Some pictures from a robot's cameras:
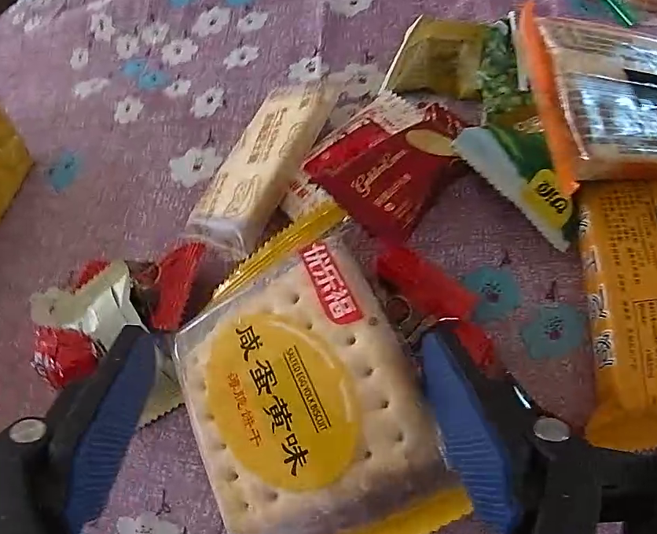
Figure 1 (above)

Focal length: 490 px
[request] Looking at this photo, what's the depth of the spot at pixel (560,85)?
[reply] I'd estimate 12.9 cm.
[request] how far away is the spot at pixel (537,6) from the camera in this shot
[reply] Somewhere near 21.7 cm.
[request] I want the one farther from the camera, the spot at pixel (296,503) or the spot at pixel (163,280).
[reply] The spot at pixel (163,280) sits farther back.
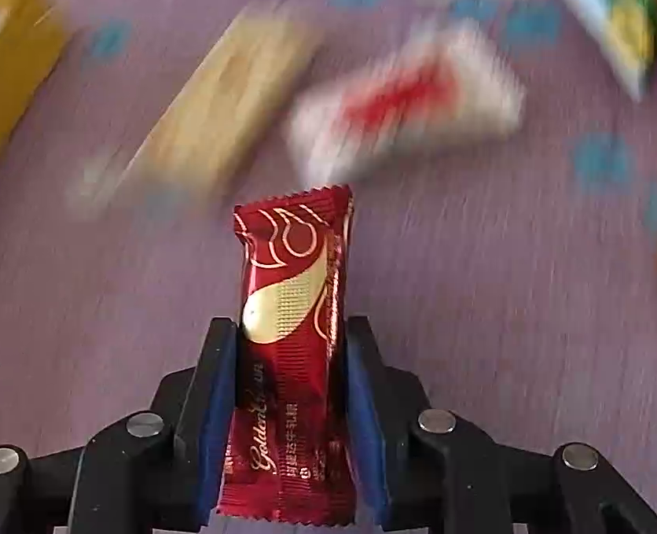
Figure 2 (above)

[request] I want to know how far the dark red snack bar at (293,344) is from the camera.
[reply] 10.9 cm or so.
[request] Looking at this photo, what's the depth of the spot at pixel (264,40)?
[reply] I'd say 16.8 cm.
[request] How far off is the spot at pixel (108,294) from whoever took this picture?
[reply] Depth: 15.4 cm.
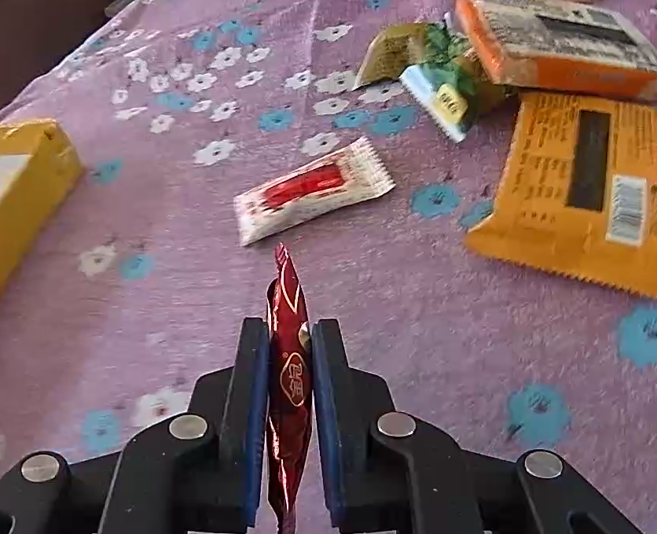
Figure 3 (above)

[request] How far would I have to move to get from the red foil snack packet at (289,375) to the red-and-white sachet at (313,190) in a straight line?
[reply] 12.3 cm
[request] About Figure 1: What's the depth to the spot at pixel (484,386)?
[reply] Maybe 9.3 cm.
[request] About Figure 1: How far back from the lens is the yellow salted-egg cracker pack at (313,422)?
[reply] It's 12.3 cm away.
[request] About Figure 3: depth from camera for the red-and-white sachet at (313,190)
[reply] Its depth is about 21.6 cm.
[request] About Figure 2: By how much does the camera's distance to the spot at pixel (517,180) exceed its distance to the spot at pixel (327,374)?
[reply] Looks like 3.6 cm.
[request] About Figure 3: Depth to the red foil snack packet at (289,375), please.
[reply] Looks like 10.9 cm.
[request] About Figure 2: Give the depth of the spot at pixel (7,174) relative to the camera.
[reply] The depth is 18.6 cm.
